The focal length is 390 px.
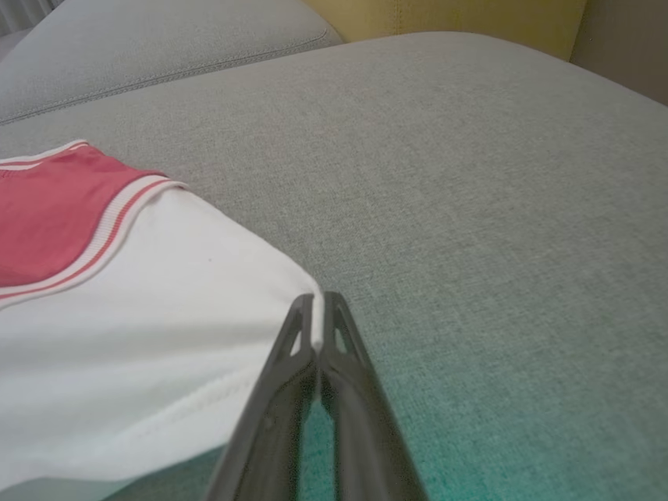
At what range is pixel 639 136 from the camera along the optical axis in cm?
20.6

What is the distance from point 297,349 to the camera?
83 millimetres

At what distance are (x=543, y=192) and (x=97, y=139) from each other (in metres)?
0.253

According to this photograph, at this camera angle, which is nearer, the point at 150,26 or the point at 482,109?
the point at 482,109

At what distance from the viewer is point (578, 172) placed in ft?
0.600

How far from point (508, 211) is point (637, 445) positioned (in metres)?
0.095

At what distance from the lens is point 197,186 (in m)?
0.189

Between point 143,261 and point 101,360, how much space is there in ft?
0.132

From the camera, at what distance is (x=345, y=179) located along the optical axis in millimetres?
186

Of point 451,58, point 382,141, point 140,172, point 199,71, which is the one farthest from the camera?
point 199,71

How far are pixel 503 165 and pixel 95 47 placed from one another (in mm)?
575

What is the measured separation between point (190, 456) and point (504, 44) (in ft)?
1.257

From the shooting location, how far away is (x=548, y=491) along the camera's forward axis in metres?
0.094

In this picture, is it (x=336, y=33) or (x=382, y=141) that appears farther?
(x=336, y=33)

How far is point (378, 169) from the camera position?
0.624ft

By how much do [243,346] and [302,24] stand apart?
0.550 metres

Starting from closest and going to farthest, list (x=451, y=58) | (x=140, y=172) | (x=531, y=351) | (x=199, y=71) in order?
(x=531, y=351)
(x=140, y=172)
(x=451, y=58)
(x=199, y=71)

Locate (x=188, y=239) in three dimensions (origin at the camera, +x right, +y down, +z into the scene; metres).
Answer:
(-0.055, -0.004, 0.142)

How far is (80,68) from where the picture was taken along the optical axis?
1.584 ft

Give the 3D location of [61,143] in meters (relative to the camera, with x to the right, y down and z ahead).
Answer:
(-0.176, -0.069, 0.241)

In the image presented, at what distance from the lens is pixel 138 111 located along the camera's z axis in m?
0.273

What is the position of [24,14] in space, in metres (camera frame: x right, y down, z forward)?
(-2.256, -1.732, 2.704)

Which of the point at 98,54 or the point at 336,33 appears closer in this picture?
the point at 98,54
